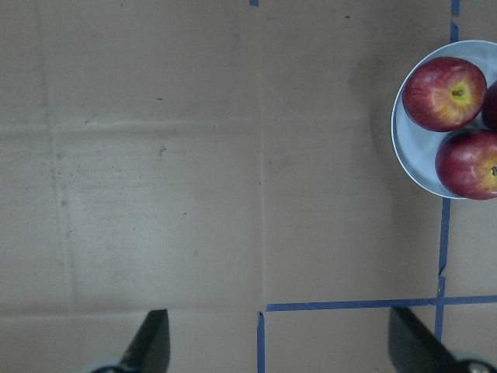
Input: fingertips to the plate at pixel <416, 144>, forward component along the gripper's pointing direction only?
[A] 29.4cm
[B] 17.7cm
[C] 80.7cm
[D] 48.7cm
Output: [A]
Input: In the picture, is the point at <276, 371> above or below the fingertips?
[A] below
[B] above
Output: [A]
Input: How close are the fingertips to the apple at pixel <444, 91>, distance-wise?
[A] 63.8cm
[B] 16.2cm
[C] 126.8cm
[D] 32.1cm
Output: [D]
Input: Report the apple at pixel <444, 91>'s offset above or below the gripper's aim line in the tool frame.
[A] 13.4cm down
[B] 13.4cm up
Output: [B]
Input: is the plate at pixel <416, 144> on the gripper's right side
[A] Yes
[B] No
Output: [A]
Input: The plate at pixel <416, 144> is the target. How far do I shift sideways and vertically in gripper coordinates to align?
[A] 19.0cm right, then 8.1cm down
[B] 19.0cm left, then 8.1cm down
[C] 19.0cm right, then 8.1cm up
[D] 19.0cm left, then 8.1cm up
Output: [C]
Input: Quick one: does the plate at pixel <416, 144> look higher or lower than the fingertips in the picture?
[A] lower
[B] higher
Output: [B]
